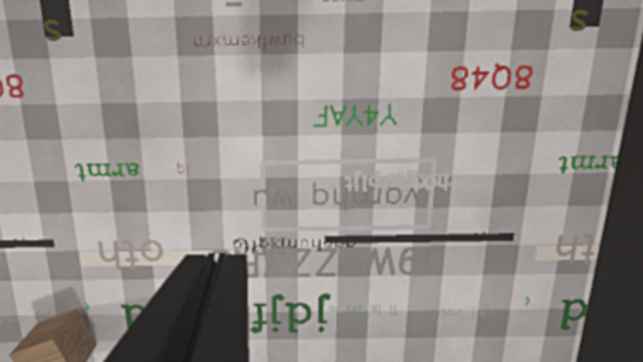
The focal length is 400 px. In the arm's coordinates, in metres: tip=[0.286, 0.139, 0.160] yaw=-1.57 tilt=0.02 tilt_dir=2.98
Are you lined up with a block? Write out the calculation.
Block: at (54, 351)
Spot straight below the gripper: (240, 187)
Gap right in the picture: about -0.078 m
Gap up in the picture: about -0.066 m
Picture right, in the arm's axes = (cos(yaw), sin(yaw)) = (cos(-1.57), sin(-1.57)) = (0.001, -1.000)
Picture up, in the arm's axes = (-sin(yaw), cos(yaw)) = (1.000, 0.001)
Move = gap right * picture right + gap up * picture up = -0.078 * (0.001, -1.000) + (-0.066) * (1.000, 0.001) = (-0.066, 0.078) m
New position = tip + move = (0.286, 0.139) + (-0.066, 0.078) = (0.220, 0.217) m
Length of the move = sqrt((-0.066)^2 + 0.078^2) = 0.102 m
Lined up (within 0.02 m)? 0.102 >= 0.02, so no
